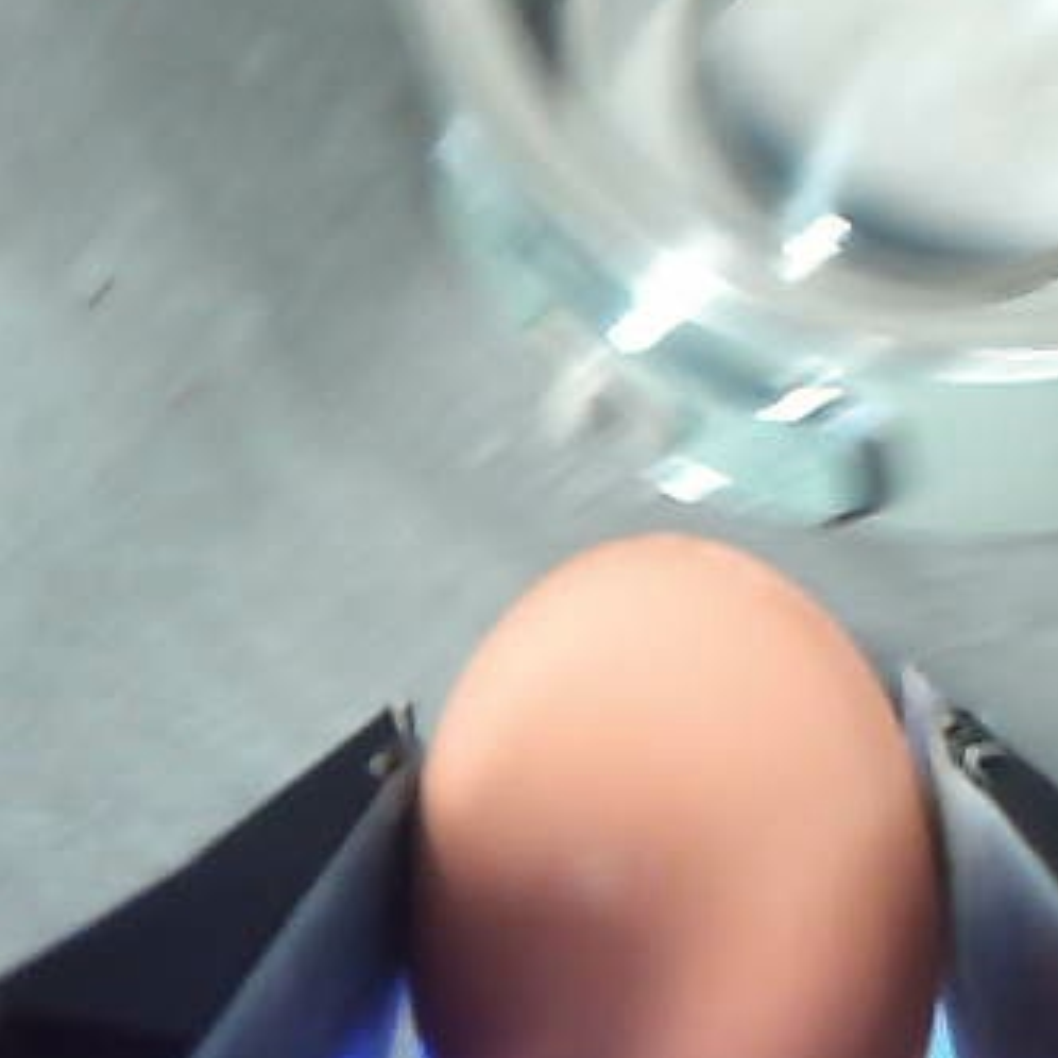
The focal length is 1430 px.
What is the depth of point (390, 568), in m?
0.386
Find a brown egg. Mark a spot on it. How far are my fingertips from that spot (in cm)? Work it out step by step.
Where the fingertips would meet: pixel (674, 741), depth ≈ 13.4 cm
Brown egg: pixel (683, 884), depth ≈ 10.5 cm
Forward = object depth − fingertip depth = 10.5 − 13.4 = -2.9 cm
Right of the fingertips ≈ 0.1 cm
Down from the fingertips ≈ 0.5 cm
Straight-line distance = √(forward² + right² + down²) = √((-2.9)² + 0.1² + 0.5²) = 2.9 cm
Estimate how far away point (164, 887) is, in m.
0.093
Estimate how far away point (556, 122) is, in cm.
27.6
